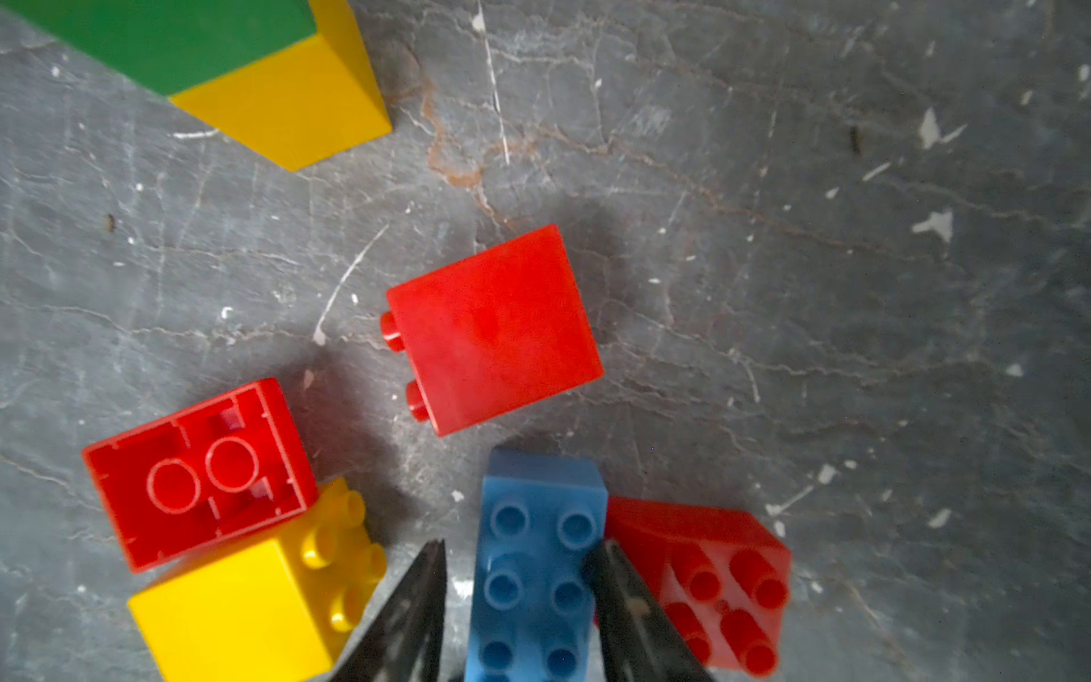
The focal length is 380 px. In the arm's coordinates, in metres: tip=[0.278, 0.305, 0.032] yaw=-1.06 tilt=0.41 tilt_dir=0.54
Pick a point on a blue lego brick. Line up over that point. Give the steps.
Blue lego brick: pixel (534, 567)
Going straight down, the gripper lands at: (528, 559)
Error right in the image ≈ 0.002 m
Error up in the image ≈ -0.001 m
Image right, in the arm's axes = (cos(yaw), sin(yaw)) = (cos(-1.06), sin(-1.06)) = (0.489, -0.872)
Image up, in the arm's axes = (-sin(yaw), cos(yaw)) = (0.872, 0.489)
Move = error right × image right + error up × image up = 0.002 × (0.489, -0.872) + (-0.001) × (0.872, 0.489) = (0.000, -0.002) m
Target = tip + move = (0.278, 0.305) + (0.000, -0.002) = (0.278, 0.303) m
Distance to move = √(0.000² + (-0.002)²) = 0.002 m
Lined up already (within 0.02 m)? 0.002 < 0.02, so yes
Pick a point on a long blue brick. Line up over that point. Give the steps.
Long blue brick: pixel (532, 507)
Going straight down, the gripper lands at: (528, 559)
Error right in the image ≈ 0.002 m
Error up in the image ≈ 0.013 m
Image right, in the arm's axes = (cos(yaw), sin(yaw)) = (cos(-1.06), sin(-1.06)) = (0.489, -0.872)
Image up, in the arm's axes = (-sin(yaw), cos(yaw)) = (0.872, 0.489)
Move = error right × image right + error up × image up = 0.002 × (0.489, -0.872) + 0.013 × (0.872, 0.489) = (0.012, 0.005) m
Target = tip + move = (0.278, 0.305) + (0.012, 0.005) = (0.290, 0.310) m
Distance to move = √(0.012² + 0.005²) = 0.013 m
Lined up already (within 0.02 m)? 0.013 < 0.02, so yes
